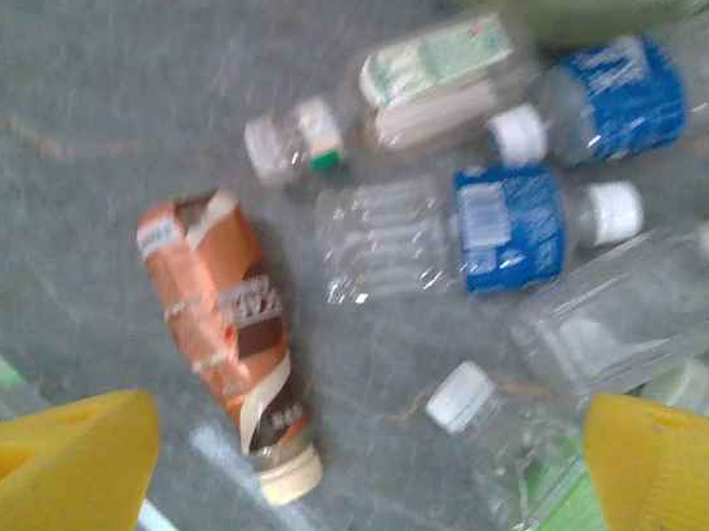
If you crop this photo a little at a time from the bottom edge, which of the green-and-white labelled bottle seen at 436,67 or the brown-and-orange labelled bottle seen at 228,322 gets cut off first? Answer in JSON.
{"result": "the brown-and-orange labelled bottle"}
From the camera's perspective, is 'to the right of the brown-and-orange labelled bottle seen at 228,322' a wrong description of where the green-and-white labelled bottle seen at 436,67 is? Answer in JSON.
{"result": "no"}
